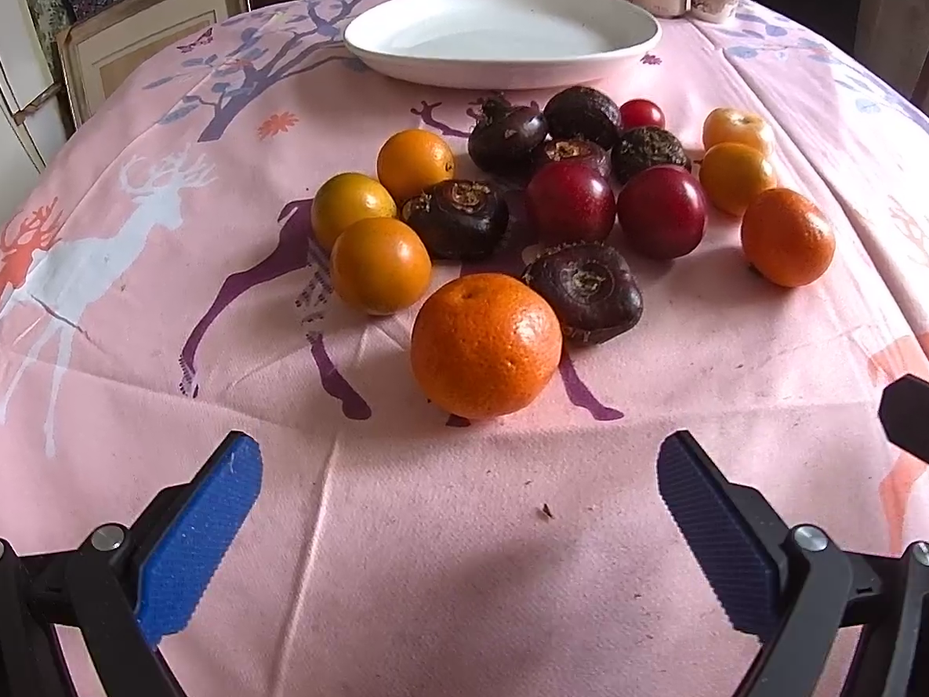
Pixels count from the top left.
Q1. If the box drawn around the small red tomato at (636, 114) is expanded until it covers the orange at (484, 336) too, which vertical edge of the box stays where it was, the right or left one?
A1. right

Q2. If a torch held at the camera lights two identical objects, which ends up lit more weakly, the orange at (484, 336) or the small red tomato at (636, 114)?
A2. the small red tomato

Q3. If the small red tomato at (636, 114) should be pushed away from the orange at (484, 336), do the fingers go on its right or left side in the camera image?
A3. left

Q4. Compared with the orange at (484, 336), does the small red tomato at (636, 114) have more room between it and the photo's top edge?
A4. no

